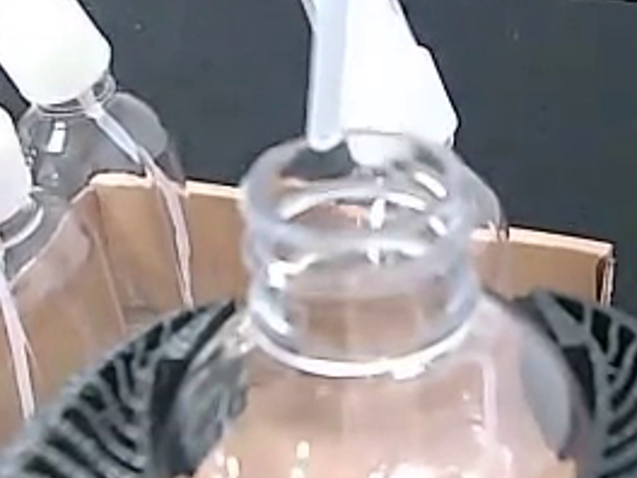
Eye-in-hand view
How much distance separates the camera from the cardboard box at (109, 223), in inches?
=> The depth is 10.7 inches.
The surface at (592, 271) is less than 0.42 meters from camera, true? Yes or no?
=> Yes.
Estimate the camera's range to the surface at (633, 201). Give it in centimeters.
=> Estimated at 33.7 centimeters.
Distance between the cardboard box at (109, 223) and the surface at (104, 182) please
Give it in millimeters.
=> approx 14 millimeters
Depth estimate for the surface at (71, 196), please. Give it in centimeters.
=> Roughly 25.4 centimeters from the viewpoint.
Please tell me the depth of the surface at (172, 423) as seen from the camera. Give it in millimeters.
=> That's 110 millimeters.
